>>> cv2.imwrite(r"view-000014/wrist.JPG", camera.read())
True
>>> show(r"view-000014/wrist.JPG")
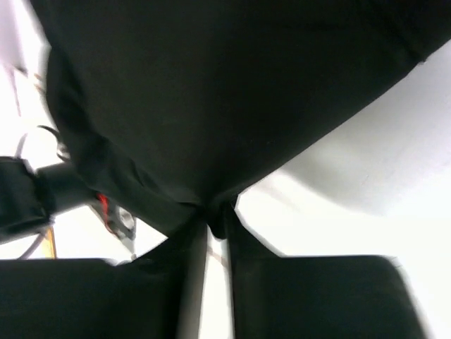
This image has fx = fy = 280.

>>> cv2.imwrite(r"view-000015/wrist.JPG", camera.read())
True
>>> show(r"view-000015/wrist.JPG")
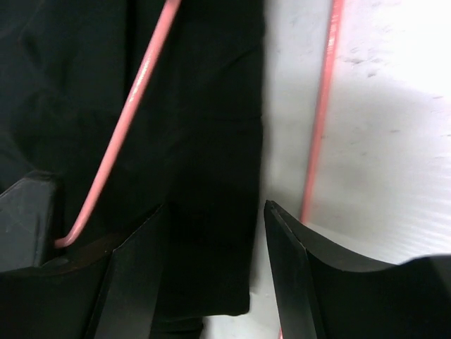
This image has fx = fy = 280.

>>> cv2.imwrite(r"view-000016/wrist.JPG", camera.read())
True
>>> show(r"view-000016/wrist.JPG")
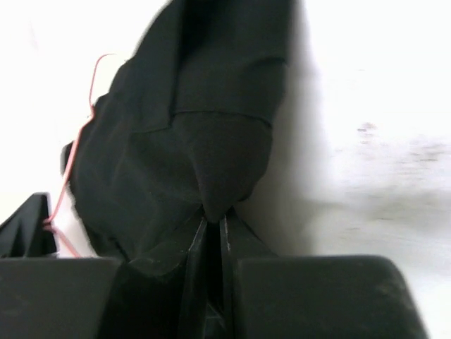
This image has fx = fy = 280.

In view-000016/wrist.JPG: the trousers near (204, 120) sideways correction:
left by 0.6 cm
